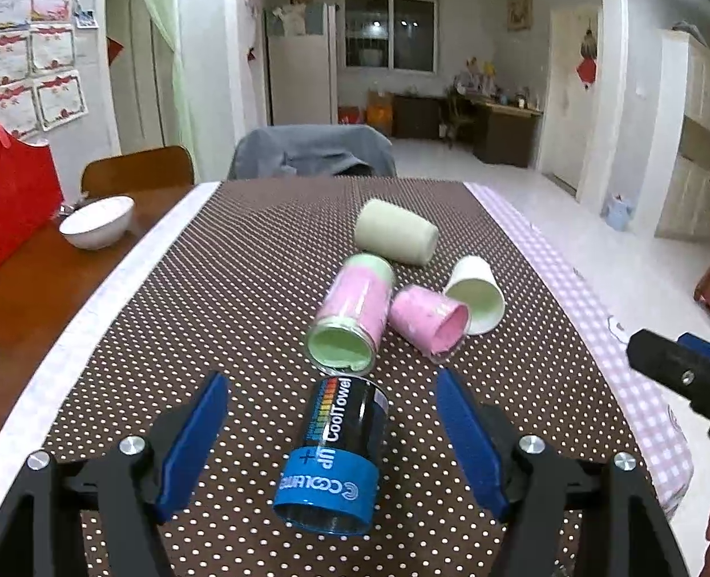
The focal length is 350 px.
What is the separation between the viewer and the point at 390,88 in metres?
4.444

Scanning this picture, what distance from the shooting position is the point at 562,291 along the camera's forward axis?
1.537ft

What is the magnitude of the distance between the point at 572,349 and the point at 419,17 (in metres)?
5.235

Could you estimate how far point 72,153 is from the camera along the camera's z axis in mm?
964

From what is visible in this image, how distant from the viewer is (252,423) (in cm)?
29.0

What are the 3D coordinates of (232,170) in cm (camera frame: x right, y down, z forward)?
(-38.7, -37.7, 103.1)

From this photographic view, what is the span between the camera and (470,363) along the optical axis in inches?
14.08

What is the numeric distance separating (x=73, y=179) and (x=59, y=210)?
43.7cm

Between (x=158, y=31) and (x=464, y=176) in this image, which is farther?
(x=464, y=176)

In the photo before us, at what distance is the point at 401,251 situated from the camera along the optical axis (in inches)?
19.02

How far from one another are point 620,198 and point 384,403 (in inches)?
134.17

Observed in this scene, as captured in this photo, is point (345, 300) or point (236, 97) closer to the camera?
point (345, 300)

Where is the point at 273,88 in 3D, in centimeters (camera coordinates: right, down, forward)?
(-86.4, -219.9, 333.0)

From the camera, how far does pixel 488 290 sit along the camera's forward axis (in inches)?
14.51

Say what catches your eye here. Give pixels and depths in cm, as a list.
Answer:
- dotted counter [224,313]: 41.2 cm
- blue-and-black CoolTowel cup [335,458]: 20.4 cm

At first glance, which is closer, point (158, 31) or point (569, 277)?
point (569, 277)

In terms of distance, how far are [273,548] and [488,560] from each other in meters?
0.158

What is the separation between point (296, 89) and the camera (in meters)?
3.363
